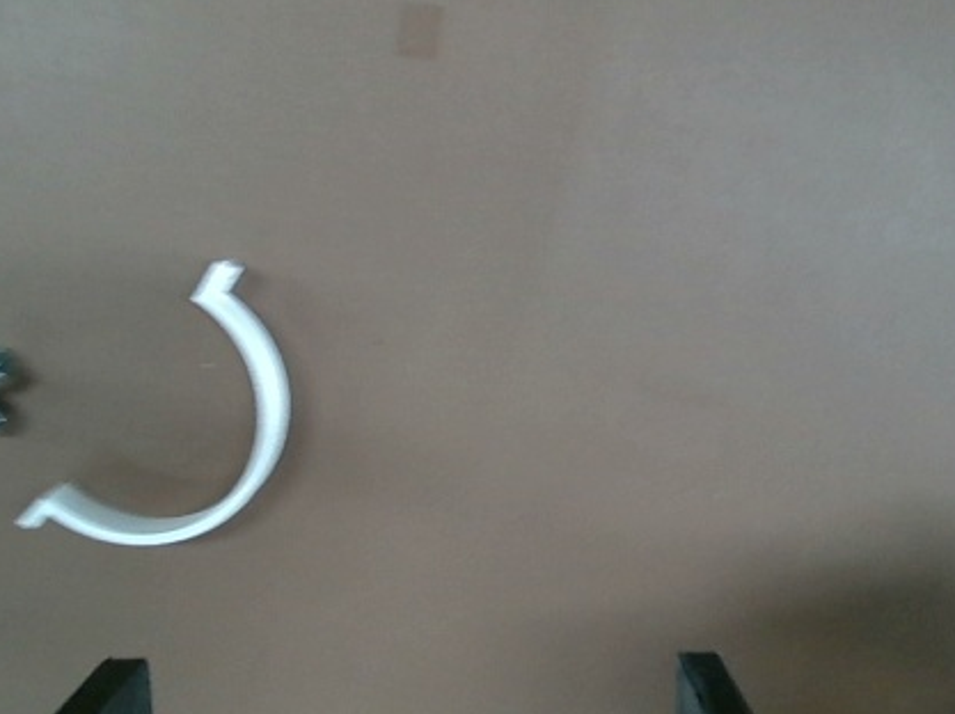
**How much more must the gripper move forward for its fingers to be level with the white curved clamp near x=273, y=401? Don't use digits.**
Thirty-four centimetres.

**Looking at the image, is the white curved clamp near x=273, y=401 situated on the gripper's left or right?**
Left.

